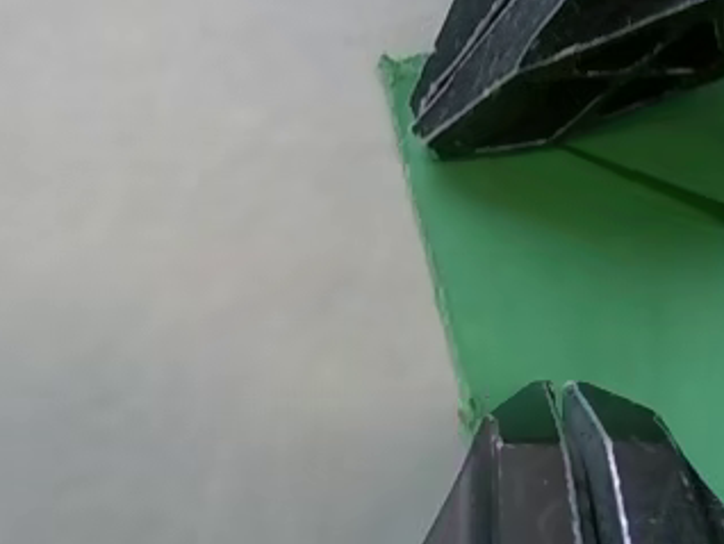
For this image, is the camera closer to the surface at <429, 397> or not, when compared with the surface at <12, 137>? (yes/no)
yes

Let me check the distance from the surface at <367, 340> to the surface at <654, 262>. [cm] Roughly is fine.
4 centimeters

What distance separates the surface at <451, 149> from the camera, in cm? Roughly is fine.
12 centimeters

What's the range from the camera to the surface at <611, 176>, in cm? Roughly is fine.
12 centimeters

